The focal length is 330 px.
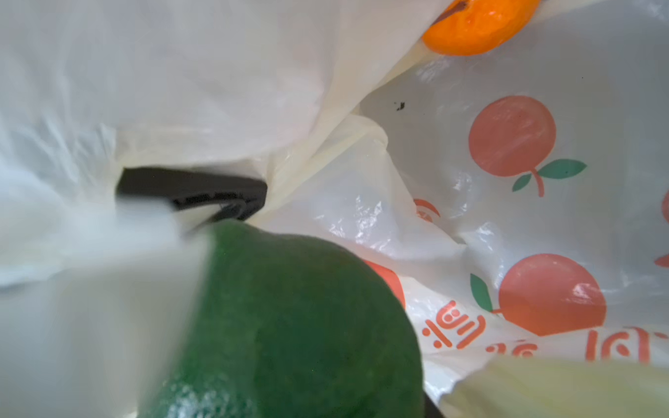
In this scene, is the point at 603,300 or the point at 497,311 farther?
the point at 497,311

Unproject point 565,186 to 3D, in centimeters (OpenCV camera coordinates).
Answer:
(13.6, -1.3, 21.5)

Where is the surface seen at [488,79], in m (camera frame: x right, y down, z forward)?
(0.101, -0.081, 0.233)

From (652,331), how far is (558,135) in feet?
0.364

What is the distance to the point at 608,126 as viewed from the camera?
20.6 cm

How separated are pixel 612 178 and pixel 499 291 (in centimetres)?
8.7

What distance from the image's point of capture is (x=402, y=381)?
0.075 metres

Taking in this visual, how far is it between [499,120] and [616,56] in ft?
0.204

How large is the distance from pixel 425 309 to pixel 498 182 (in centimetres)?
9.7

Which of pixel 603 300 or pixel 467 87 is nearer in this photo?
pixel 603 300

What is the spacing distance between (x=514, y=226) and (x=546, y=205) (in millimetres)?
21

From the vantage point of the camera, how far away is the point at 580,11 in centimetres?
21.1

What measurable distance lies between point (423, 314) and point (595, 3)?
208mm

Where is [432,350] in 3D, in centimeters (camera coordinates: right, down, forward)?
(6.9, 9.6, 25.1)

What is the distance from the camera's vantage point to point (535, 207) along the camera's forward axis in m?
0.222

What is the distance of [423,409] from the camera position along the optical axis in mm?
77

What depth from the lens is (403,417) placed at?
73mm

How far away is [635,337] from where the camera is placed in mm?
203

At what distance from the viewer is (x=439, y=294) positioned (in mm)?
249

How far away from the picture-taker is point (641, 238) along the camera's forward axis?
0.201 m
